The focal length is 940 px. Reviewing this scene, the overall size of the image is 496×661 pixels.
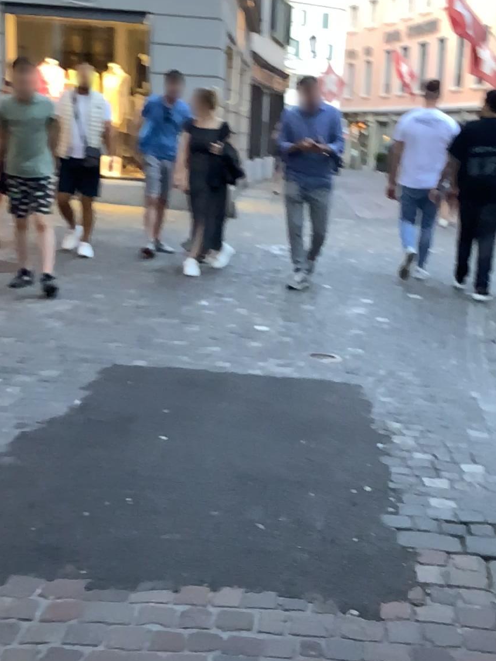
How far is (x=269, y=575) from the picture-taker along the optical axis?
2.66 metres

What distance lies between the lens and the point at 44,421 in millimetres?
3864

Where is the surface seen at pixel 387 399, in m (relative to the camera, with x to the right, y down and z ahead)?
(0.67, 0.33, 4.45)

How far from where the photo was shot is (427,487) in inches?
133

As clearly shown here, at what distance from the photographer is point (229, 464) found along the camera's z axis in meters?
3.48

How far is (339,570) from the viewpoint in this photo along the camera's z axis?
107 inches

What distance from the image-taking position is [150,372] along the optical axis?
15.2 feet

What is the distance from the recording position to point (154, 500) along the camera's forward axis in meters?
3.12

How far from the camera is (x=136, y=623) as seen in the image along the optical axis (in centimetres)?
236

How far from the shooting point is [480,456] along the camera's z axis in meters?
3.73
